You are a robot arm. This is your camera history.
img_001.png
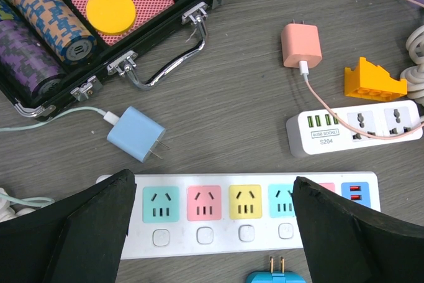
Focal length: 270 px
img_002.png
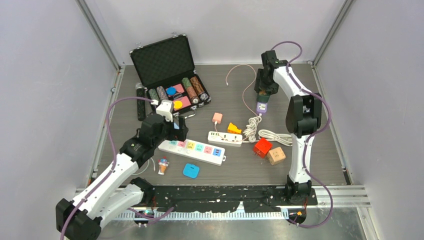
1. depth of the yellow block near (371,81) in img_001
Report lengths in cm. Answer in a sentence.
Its depth is about 31.5 cm.
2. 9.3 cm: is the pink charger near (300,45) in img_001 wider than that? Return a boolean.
False
